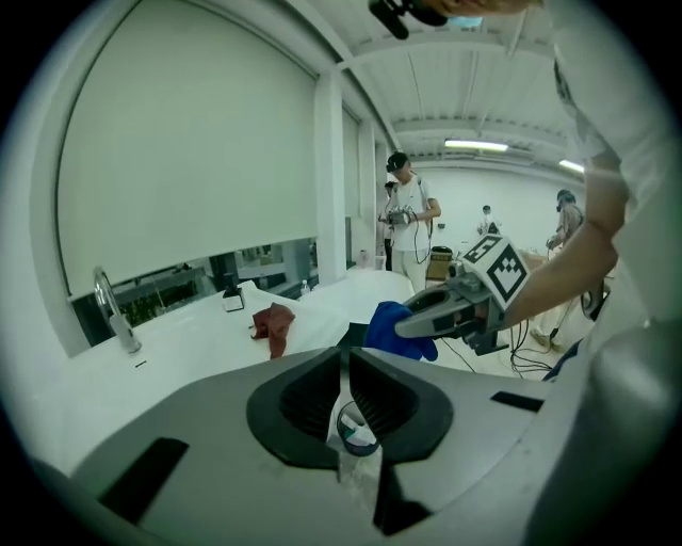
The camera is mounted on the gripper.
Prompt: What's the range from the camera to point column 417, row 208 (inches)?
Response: 52.2

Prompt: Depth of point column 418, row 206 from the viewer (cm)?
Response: 131.9

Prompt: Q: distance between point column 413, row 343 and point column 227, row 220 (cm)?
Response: 92.0

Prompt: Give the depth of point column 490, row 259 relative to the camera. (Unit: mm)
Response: 151

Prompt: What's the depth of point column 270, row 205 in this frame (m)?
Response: 0.918

